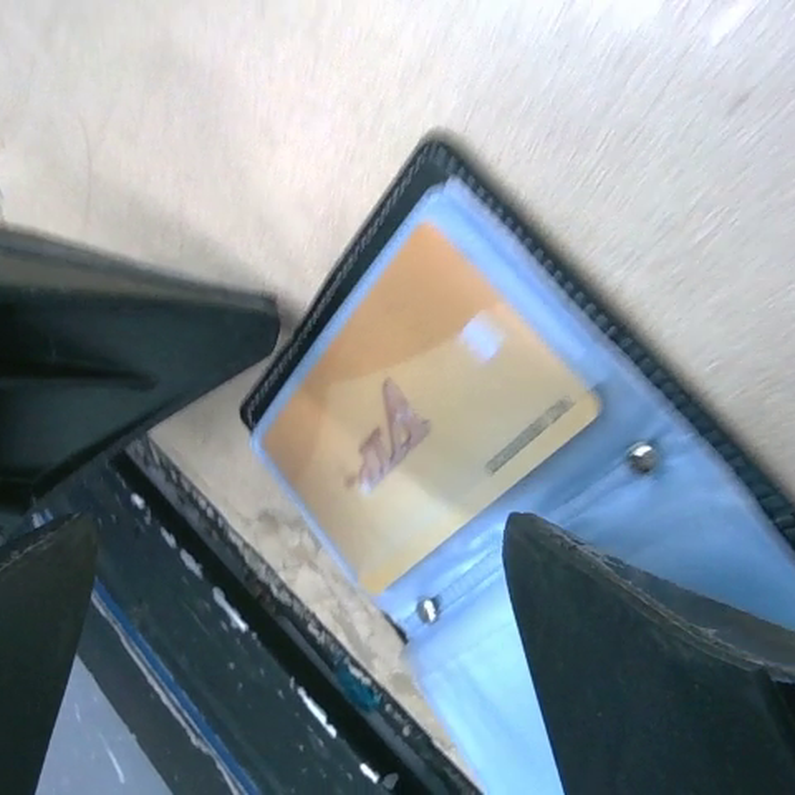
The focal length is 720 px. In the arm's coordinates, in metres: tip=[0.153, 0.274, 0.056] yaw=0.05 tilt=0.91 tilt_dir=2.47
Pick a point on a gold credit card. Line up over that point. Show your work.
Gold credit card: at (439, 401)
Going straight down, the gripper lands at: (405, 486)
Gap right in the picture ≈ 0.008 m
Gap up in the picture ≈ 0.023 m
Picture right, in the arm's axes = (cos(yaw), sin(yaw)) = (cos(0.05), sin(0.05)) = (0.999, 0.050)
Picture up, in the arm's axes = (-sin(yaw), cos(yaw)) = (-0.050, 0.999)
Move = gap right * picture right + gap up * picture up = 0.008 * (0.999, 0.050) + 0.023 * (-0.050, 0.999) = (0.007, 0.023) m
New position = tip + move = (0.153, 0.274) + (0.007, 0.023) = (0.160, 0.297) m
Length of the move = sqrt(0.007^2 + 0.023^2) = 0.024 m
Lined up before moving (within 0.02 m)? 0.024 >= 0.02, so no
